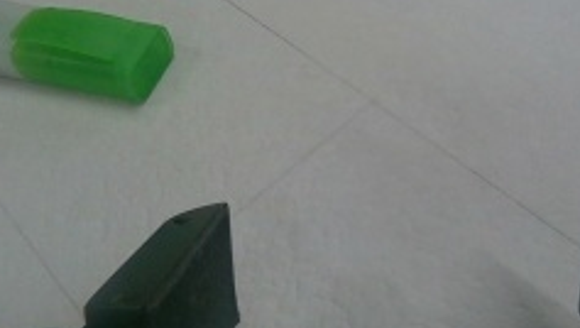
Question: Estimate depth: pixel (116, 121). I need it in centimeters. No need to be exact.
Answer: 16 cm

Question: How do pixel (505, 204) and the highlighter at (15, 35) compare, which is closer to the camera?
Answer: pixel (505, 204)

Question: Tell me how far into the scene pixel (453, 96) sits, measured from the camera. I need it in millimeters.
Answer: 148 mm

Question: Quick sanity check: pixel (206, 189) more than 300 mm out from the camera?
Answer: no

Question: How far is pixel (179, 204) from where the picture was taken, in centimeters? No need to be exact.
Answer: 14 cm

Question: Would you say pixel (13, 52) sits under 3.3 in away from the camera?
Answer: no

